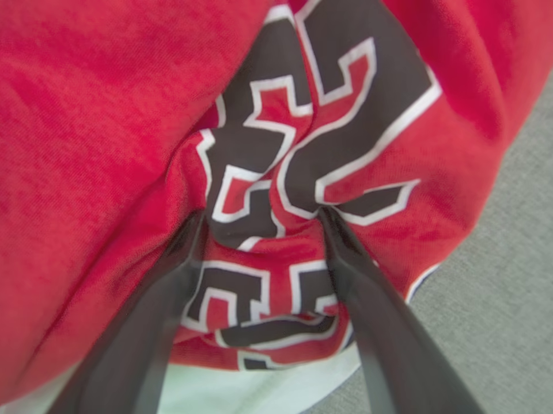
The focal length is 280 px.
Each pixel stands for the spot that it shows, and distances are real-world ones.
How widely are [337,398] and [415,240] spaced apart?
0.065m

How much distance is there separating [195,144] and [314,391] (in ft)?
0.308

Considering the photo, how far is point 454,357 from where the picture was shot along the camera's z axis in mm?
99

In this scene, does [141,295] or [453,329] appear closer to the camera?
[141,295]

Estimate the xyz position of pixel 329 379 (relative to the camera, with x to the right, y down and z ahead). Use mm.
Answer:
(18, 60, 100)

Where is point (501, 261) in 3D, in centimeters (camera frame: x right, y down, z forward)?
(6.9, 1.7, 9.1)

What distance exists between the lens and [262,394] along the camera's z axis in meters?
0.099

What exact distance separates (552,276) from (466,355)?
0.120ft

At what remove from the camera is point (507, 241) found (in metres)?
0.089

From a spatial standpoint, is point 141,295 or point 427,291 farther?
point 427,291

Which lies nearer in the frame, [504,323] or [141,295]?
[141,295]

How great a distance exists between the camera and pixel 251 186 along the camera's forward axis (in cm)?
8.8

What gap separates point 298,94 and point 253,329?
7.5 cm

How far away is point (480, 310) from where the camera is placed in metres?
0.095

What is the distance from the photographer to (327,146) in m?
0.086

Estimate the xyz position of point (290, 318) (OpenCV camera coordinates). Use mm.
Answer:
(4, 35, 91)

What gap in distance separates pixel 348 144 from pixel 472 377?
9.1cm

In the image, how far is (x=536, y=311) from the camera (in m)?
0.094

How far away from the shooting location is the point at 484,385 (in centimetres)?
10.1

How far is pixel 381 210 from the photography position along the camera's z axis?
87 millimetres

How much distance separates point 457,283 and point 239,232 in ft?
0.230
